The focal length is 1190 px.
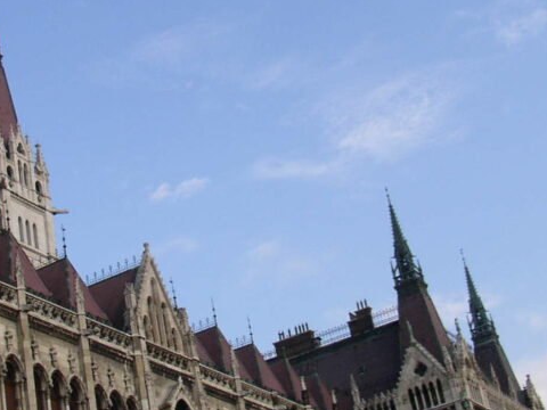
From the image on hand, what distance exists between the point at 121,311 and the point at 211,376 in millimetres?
5470

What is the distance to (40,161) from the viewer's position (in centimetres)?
5922

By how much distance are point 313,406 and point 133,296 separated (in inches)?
750

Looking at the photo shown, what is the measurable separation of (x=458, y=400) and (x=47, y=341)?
27553 millimetres

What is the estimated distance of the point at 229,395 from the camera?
48238 mm

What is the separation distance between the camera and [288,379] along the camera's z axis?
59807 mm

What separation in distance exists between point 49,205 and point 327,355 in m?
19.5

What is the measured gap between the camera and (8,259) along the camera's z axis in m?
38.9

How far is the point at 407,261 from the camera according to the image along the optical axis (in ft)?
229

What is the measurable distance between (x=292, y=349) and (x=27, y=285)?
34.1 meters

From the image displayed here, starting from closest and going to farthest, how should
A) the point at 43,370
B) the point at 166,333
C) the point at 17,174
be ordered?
the point at 43,370
the point at 166,333
the point at 17,174

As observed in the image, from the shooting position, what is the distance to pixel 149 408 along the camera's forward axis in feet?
135

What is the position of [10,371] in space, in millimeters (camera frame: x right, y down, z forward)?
(-7919, 5037, 35556)

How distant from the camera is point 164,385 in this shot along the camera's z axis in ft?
143

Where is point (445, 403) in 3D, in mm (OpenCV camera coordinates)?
(8470, 9850, 59578)

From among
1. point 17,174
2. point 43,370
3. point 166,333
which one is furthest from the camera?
point 17,174

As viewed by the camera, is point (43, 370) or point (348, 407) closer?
point (43, 370)

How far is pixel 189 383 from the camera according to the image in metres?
45.3

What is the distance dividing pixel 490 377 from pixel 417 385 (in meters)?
12.2

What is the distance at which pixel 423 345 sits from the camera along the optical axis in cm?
6490

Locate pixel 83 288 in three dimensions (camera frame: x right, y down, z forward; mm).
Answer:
(-6862, 3031, 42769)

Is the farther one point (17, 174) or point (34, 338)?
point (17, 174)
